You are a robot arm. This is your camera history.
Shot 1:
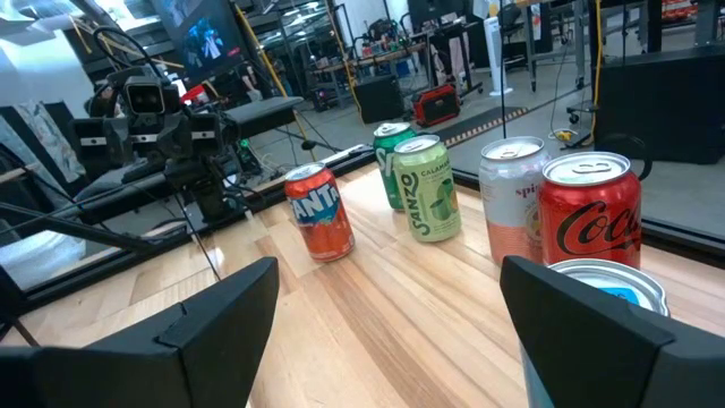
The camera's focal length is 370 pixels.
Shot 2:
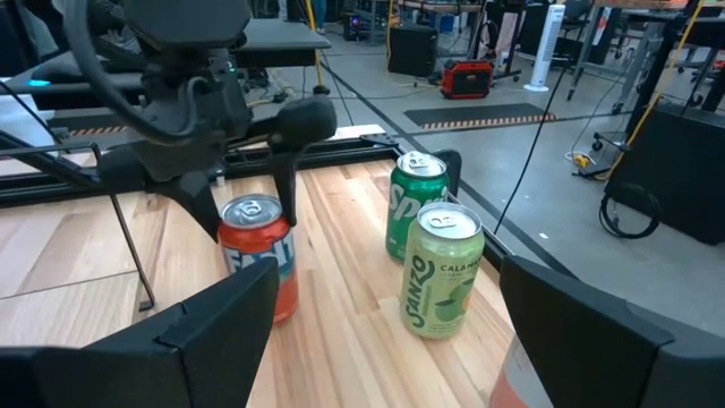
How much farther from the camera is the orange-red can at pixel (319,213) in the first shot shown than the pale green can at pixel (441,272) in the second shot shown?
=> 15.0 cm.
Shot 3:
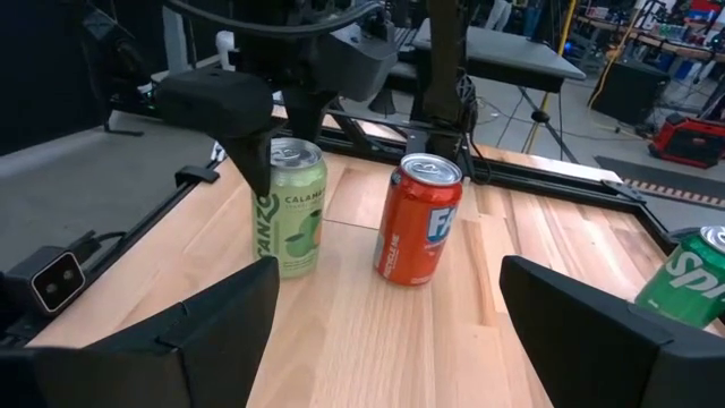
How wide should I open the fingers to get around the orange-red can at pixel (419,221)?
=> 6.3 cm.
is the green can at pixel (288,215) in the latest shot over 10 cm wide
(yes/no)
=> No.
